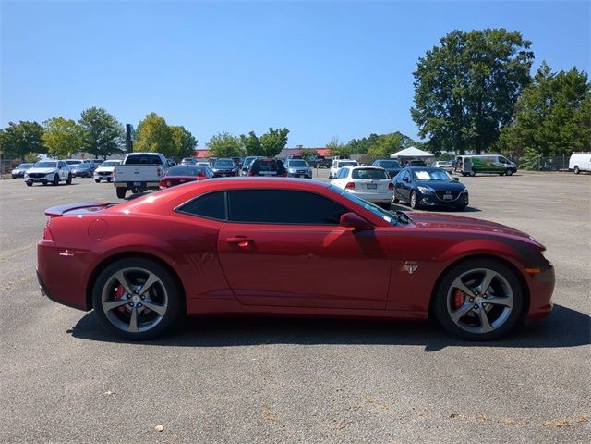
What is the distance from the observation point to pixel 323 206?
5000mm

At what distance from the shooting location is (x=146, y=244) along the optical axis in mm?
4805

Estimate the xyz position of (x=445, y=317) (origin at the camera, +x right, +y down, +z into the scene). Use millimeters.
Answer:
(1368, 871, 4836)

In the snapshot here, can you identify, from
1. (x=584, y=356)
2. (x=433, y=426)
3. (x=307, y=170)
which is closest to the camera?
(x=433, y=426)

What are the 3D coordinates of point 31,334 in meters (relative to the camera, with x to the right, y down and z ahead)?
(-2.54, 1.08, 5.10)

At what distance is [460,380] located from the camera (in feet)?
13.2

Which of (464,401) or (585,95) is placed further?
(585,95)

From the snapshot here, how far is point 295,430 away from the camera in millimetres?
3322

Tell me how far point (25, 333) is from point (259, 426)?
2.96 metres

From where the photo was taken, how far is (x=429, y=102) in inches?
2990

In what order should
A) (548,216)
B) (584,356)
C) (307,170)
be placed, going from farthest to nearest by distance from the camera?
1. (307,170)
2. (548,216)
3. (584,356)

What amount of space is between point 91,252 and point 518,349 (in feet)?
12.9

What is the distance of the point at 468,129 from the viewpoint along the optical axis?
7288cm

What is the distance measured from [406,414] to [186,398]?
1.53 meters

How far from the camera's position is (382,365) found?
4293mm

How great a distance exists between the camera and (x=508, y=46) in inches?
2864

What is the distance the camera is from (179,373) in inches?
165

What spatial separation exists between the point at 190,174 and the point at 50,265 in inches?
519

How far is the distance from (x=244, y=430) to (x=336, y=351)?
1430 millimetres

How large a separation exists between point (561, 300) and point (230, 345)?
4012 mm

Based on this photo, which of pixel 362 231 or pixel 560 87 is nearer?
pixel 362 231

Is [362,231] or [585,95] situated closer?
[362,231]

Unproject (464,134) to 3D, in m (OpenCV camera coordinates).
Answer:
(23.11, -11.97, 72.75)
